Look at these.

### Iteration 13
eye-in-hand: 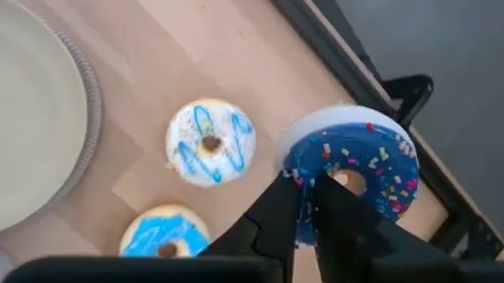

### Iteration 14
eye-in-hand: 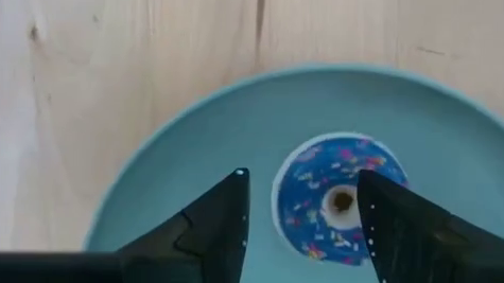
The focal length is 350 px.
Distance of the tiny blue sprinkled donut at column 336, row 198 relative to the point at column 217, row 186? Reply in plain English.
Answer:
The distance is about 4.3 cm.
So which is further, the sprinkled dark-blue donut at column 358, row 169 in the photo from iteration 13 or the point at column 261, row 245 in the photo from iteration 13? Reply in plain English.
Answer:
Probably the sprinkled dark-blue donut at column 358, row 169 in the photo from iteration 13.
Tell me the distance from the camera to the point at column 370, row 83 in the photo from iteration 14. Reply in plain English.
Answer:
About 11.8 cm from the camera.
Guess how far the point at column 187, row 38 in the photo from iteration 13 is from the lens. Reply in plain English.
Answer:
It's 33.7 cm away.
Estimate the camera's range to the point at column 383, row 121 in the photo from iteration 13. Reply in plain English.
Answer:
Depth: 10.8 cm.
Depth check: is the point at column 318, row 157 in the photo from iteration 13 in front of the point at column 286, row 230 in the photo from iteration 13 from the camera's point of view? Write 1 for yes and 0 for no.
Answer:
0
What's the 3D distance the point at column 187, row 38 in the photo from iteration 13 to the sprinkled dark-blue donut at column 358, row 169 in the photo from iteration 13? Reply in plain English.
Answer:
Roughly 27.0 cm.
